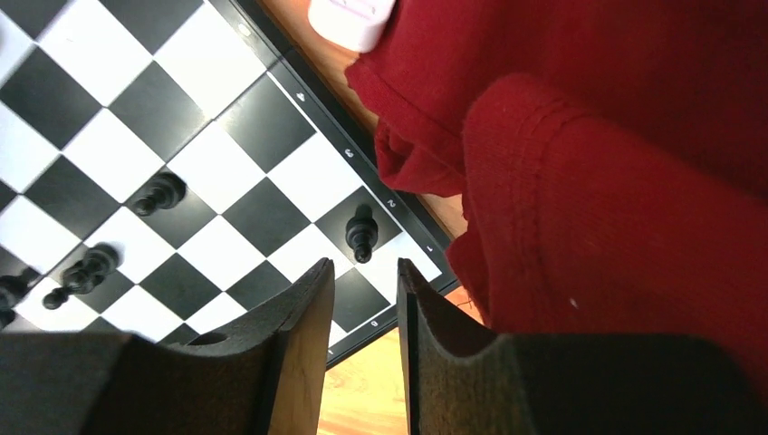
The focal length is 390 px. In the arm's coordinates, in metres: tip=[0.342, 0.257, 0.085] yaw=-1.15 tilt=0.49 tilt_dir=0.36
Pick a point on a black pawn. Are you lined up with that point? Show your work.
Black pawn: pixel (360, 226)
Going straight down, the gripper lands at: (365, 225)
Gap right in the picture: about -0.001 m
Gap up in the picture: about -0.001 m
Picture right, in the arm's axes = (cos(yaw), sin(yaw)) = (cos(-1.15), sin(-1.15)) = (0.408, -0.913)
Picture up, in the arm's axes = (-sin(yaw), cos(yaw)) = (0.913, 0.408)
Move = gap right * picture right + gap up * picture up = -0.001 * (0.408, -0.913) + (-0.001) * (0.913, 0.408) = (-0.001, 0.001) m
New position = tip + move = (0.342, 0.257) + (-0.001, 0.001) = (0.341, 0.258) m
Distance to move = sqrt((-0.001)^2 + 0.001^2) = 0.001 m
Lined up (within 0.02 m)? 0.001 < 0.02, so yes
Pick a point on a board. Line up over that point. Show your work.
Board: pixel (153, 86)
Going straight down, the gripper lands at: (365, 225)
Gap right in the picture: about -0.088 m
Gap up in the picture: about 0.063 m
Picture right, in the arm's axes = (cos(yaw), sin(yaw)) = (cos(-1.15), sin(-1.15)) = (0.408, -0.913)
Picture up, in the arm's axes = (-sin(yaw), cos(yaw)) = (0.913, 0.408)
Move = gap right * picture right + gap up * picture up = -0.088 * (0.408, -0.913) + 0.063 * (0.913, 0.408) = (0.022, 0.106) m
New position = tip + move = (0.342, 0.257) + (0.022, 0.106) = (0.364, 0.363) m
Distance to move = sqrt(0.022^2 + 0.106^2) = 0.108 m
Lined up before moving (within 0.02 m)? 0.108 >= 0.02, so no
